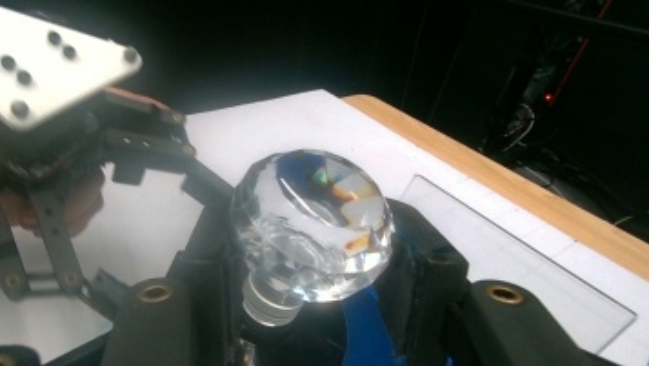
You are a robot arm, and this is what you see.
open gripper how much for the faceted crystal ball seen at x=299, y=212? Answer in cm. Format: JSON
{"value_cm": 3.3}
